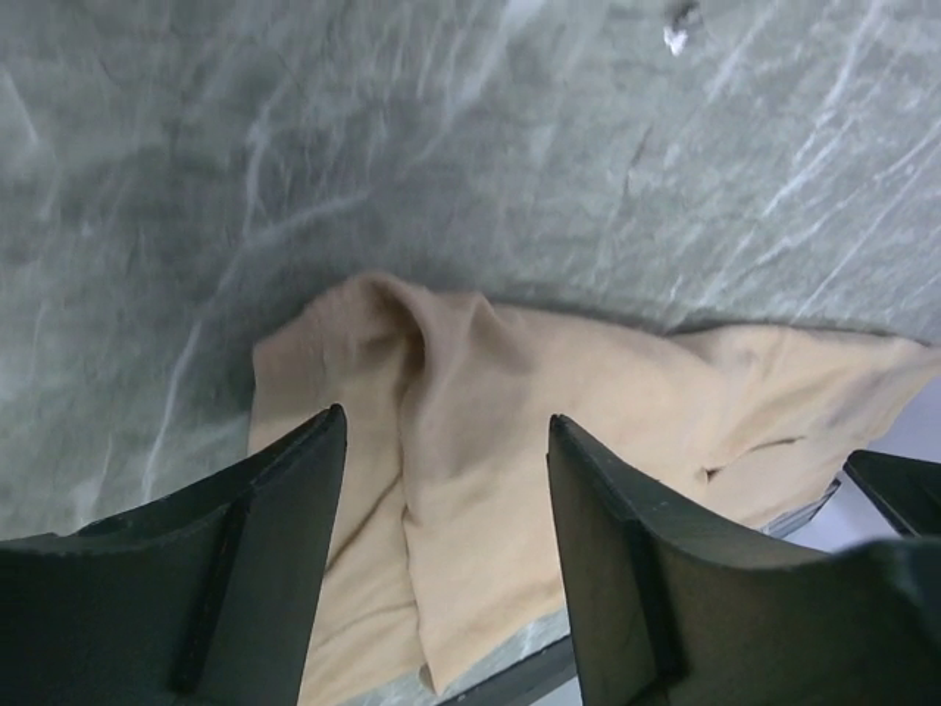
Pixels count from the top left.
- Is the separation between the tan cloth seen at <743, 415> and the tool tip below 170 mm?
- Nope
